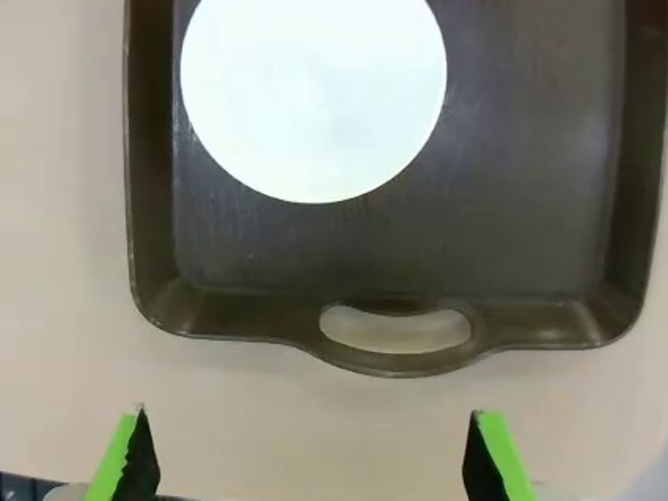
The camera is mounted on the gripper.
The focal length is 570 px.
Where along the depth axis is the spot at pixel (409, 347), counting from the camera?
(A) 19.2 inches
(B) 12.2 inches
B
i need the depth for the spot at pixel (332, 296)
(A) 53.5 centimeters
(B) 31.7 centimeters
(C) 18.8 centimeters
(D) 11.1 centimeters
B
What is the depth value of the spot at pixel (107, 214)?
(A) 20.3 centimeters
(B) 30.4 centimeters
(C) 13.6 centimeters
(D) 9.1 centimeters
B
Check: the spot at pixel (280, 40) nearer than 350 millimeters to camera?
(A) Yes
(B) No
A
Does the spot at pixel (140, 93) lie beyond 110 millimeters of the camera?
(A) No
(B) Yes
B
